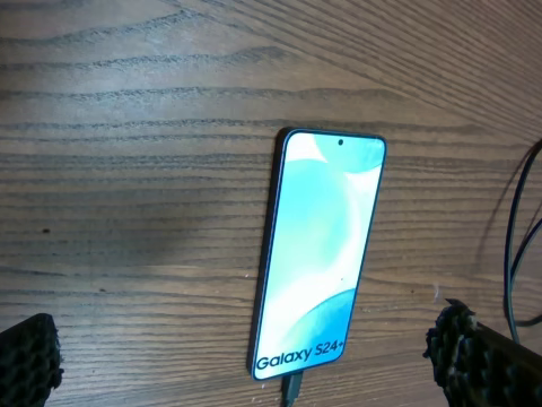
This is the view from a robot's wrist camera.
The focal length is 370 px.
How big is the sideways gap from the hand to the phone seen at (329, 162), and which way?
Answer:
Right: 5.3 cm
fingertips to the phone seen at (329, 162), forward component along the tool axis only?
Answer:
12.4 cm
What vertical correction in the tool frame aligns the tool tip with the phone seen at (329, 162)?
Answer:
Up: 0.3 cm
